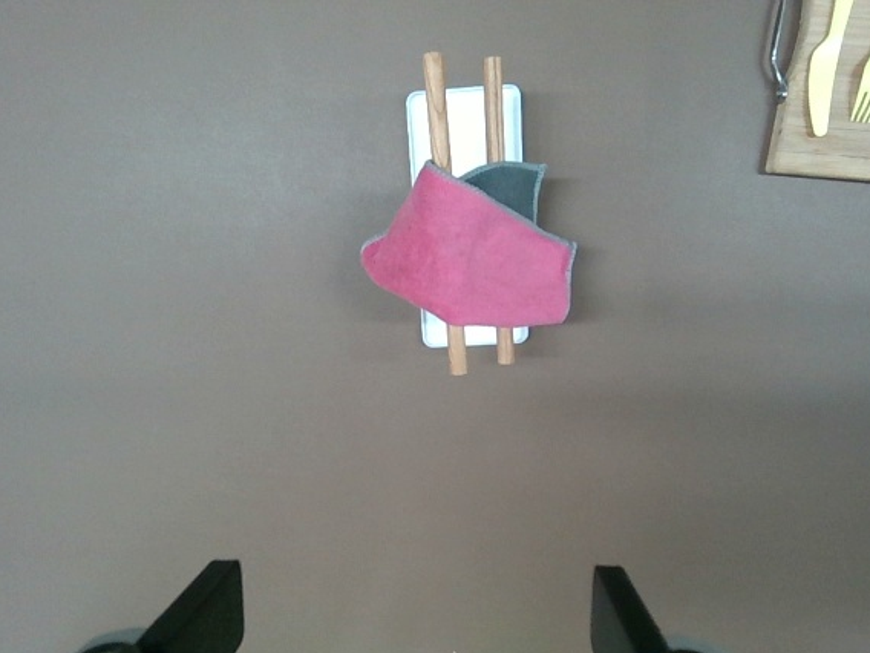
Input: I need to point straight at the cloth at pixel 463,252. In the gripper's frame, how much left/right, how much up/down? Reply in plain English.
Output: Aligning the claw with the cloth at pixel 463,252 in the gripper's own frame takes 0.6in right and 5.1in up.
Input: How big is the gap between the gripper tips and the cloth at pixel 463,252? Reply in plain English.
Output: The straight-line distance between the gripper tips and the cloth at pixel 463,252 is 13.1in.
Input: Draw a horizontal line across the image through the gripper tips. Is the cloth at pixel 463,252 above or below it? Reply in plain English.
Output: In the image, the cloth at pixel 463,252 is above the gripper tips.
